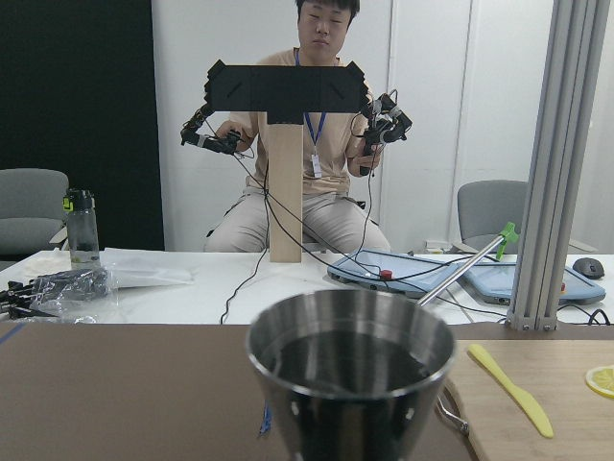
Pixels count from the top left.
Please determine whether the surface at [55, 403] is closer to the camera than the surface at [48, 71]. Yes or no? Yes
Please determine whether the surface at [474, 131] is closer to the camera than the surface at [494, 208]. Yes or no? No
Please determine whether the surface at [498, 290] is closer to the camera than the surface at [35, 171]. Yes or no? Yes
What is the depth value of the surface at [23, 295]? The depth of the surface at [23, 295] is 0.92 meters.
